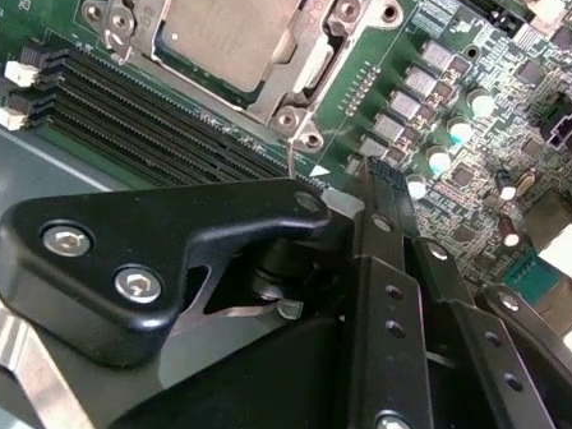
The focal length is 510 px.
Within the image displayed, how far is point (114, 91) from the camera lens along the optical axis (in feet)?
0.685

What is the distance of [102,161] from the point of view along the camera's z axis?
22.7 cm

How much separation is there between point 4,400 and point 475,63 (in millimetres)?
167

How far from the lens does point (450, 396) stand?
3.22 inches

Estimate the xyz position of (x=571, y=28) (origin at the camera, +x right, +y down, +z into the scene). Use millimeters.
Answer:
(96, -63, 162)

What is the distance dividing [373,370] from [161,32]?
0.157 m

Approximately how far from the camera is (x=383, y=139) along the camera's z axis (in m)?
0.190

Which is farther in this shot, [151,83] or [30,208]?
[151,83]

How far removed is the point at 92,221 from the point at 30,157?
15.9 centimetres

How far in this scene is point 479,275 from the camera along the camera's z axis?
217mm

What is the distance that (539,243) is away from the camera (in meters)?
0.178

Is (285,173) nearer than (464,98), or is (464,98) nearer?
(464,98)

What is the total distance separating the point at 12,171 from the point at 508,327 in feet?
0.631

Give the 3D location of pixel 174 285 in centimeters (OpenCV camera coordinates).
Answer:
(-1.7, 1.1, 7.8)

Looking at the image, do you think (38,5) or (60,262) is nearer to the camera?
(60,262)

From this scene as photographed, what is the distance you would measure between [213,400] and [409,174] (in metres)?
0.152

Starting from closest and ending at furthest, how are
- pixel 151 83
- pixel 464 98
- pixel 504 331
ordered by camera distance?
1. pixel 504 331
2. pixel 464 98
3. pixel 151 83

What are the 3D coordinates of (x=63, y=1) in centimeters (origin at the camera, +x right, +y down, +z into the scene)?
(-8.3, -7.9, 19.7)

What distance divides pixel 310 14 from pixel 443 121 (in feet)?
0.206

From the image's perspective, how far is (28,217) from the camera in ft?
0.253

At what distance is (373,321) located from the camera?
0.269ft

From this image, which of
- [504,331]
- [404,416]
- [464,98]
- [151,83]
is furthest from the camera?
[151,83]

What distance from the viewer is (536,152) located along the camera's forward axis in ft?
0.606
